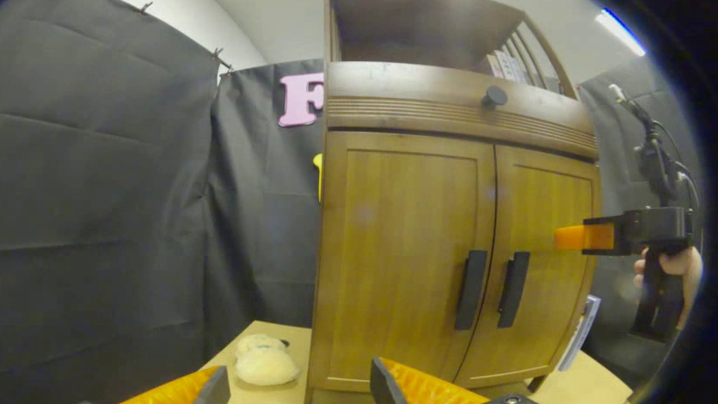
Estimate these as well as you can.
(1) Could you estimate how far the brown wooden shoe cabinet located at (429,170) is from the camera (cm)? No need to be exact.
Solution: 48 cm.
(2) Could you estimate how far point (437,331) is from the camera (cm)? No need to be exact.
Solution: 46 cm.
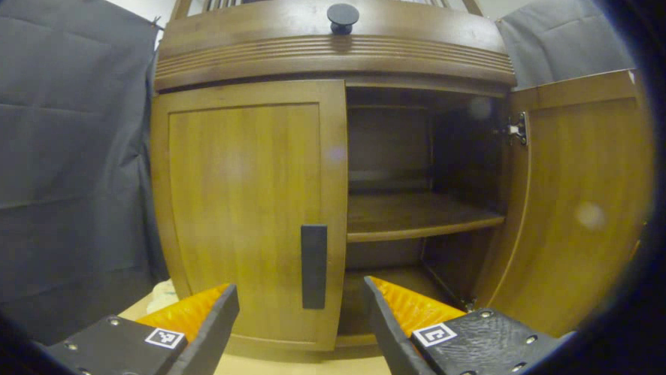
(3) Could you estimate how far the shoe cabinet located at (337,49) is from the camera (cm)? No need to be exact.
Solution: 28 cm.
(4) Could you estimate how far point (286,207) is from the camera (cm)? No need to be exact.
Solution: 32 cm.
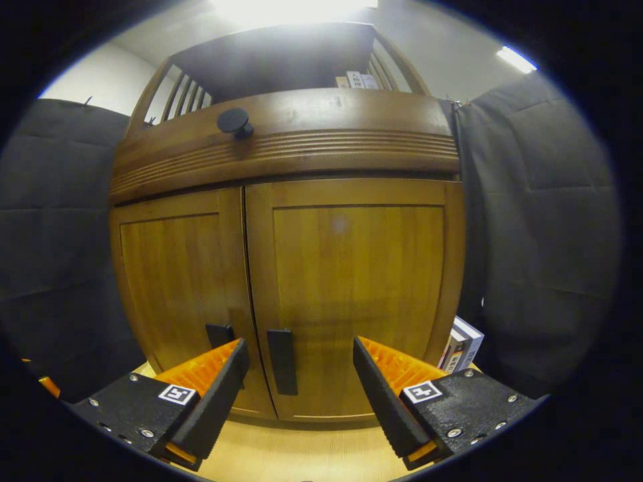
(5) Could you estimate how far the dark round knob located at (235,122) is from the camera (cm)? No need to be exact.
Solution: 8 cm.
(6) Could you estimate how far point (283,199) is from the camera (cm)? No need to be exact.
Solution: 9 cm.
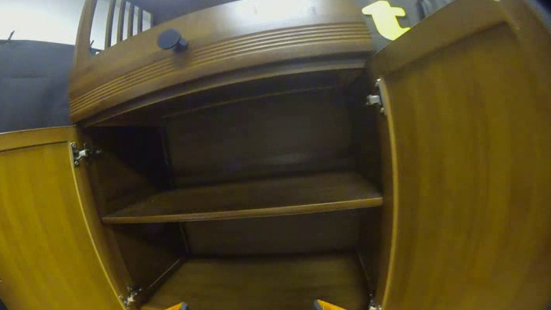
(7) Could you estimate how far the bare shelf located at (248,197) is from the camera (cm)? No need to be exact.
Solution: 42 cm.
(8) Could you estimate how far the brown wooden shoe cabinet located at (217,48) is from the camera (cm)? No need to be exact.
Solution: 34 cm.
